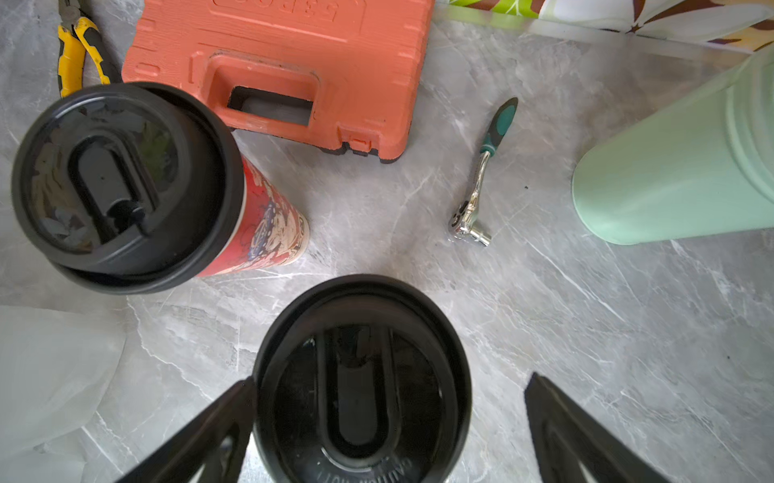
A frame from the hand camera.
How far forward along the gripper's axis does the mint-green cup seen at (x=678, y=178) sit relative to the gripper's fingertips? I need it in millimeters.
126
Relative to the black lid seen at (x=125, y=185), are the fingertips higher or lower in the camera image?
lower
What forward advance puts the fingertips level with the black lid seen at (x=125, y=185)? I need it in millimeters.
38
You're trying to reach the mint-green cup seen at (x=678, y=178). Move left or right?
right
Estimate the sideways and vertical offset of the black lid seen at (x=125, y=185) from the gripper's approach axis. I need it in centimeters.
left: 10.0, up: 5.9
